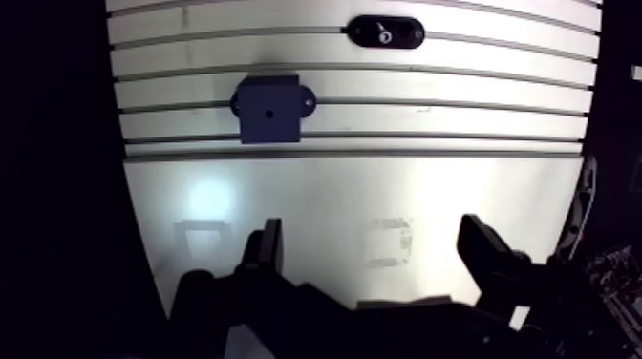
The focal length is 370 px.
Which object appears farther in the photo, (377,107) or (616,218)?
(616,218)

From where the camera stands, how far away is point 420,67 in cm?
48.8

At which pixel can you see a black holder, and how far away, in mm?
[410,31], 440 mm

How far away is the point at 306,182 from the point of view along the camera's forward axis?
1.799ft

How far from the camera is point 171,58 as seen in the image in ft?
1.54

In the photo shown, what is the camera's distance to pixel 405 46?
0.45 metres

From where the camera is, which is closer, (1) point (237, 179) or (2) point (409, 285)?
(1) point (237, 179)

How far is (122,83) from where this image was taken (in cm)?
48.1

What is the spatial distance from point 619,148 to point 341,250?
6.596ft

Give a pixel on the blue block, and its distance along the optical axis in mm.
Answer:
(267, 108), 436 mm

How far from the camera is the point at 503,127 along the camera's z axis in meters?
0.52

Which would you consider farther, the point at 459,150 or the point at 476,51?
the point at 459,150

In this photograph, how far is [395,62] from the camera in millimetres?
479

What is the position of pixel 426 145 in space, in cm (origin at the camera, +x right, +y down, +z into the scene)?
(18.1, -5.7, 53.5)

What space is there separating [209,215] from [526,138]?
1.770 feet

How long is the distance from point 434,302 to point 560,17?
565mm

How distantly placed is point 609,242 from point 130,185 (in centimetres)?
268.9

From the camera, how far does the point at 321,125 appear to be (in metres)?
0.52

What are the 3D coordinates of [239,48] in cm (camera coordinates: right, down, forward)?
(-9.2, -18.3, 46.9)
